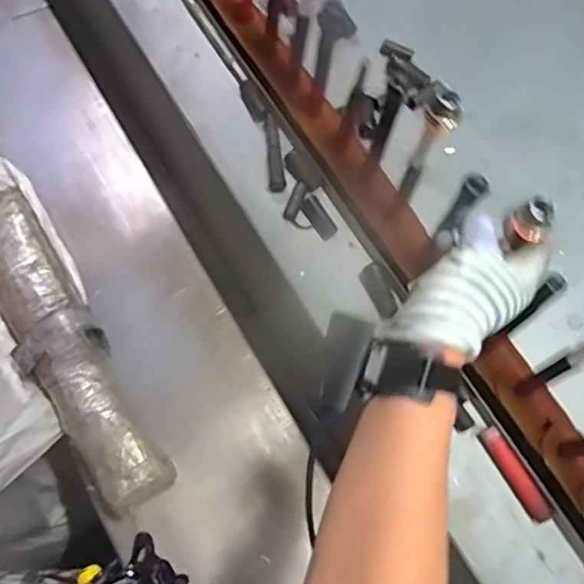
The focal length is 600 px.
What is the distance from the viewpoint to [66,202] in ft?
2.774

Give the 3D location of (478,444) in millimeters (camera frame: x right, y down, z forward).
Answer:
(176, 145, 571)

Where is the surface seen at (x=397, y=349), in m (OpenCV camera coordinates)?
(0.072, 0.040, 0.417)

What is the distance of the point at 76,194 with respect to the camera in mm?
852

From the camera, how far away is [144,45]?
72.2 centimetres

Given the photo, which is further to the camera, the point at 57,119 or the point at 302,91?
the point at 57,119

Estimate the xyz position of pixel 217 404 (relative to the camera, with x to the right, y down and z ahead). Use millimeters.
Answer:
(-96, 144, 759)

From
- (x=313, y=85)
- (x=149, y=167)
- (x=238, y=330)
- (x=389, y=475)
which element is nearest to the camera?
(x=389, y=475)

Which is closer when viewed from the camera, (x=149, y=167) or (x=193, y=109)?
(x=193, y=109)

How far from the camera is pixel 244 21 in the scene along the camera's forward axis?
0.713 m

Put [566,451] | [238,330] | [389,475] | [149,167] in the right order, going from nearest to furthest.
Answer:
1. [389,475]
2. [566,451]
3. [238,330]
4. [149,167]

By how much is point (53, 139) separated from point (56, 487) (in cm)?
54.0

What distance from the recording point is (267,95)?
0.692 meters

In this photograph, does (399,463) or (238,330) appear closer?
(399,463)

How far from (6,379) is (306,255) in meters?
0.406

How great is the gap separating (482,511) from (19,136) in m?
0.821

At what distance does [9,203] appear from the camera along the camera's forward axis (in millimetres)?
765

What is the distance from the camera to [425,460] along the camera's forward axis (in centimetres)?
38.3

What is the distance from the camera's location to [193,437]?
2.457 ft

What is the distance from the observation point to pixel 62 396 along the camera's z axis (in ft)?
2.187

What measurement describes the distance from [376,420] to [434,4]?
25.45 inches

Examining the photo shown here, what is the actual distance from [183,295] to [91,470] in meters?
0.255

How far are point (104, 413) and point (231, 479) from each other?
189 mm
